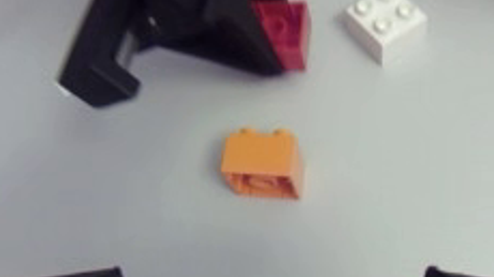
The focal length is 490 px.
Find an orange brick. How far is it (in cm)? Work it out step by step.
Pixel: (263, 159)
Edges: (222, 164), (301, 164)
Size in the image = 301 - 222 = 79 px
Actual size: about 3.5 cm
Distance from the camera = focal length * actual size / size in the image = 490 * 3.5 / 79 = 21.7 cm
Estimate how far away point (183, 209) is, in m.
0.243
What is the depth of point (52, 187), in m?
0.263
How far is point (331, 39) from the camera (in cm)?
27.0
